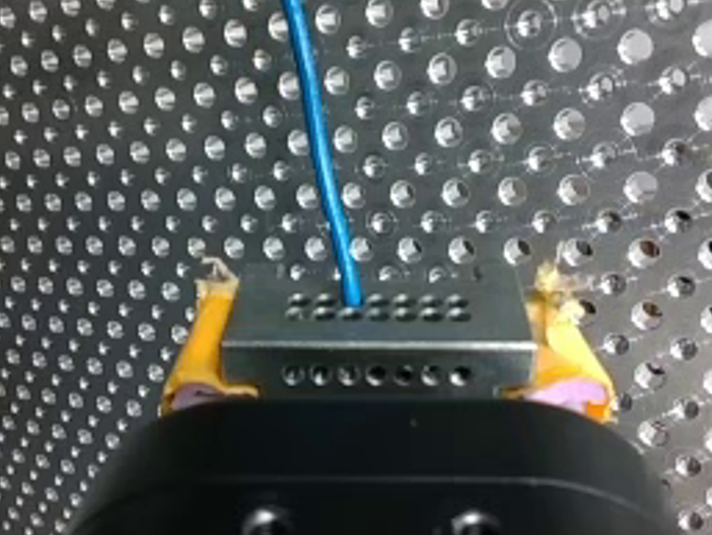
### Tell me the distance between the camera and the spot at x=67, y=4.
13 in

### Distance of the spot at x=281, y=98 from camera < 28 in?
yes

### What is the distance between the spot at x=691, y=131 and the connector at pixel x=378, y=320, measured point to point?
6 in

